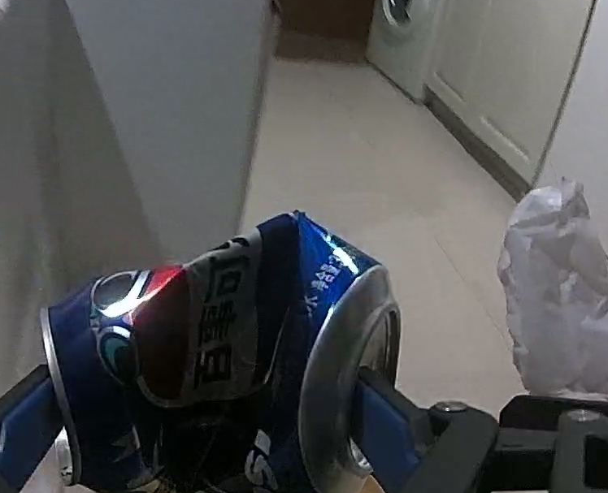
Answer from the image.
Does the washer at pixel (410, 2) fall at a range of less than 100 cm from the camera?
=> No
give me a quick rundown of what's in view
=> A gripper is holding a crushed, mostly blue drink can up close. Behind it is a pale tiled floor with a crumpled white plastic bag on the right. Further back there are light cabinet doors and part of a white front-loading machine.
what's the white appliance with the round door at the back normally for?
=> washing clothes
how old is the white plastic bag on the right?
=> can't tell from a photo
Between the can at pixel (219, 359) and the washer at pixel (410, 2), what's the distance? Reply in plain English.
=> The 3D distance between the can at pixel (219, 359) and the washer at pixel (410, 2) comes to 275 cm.
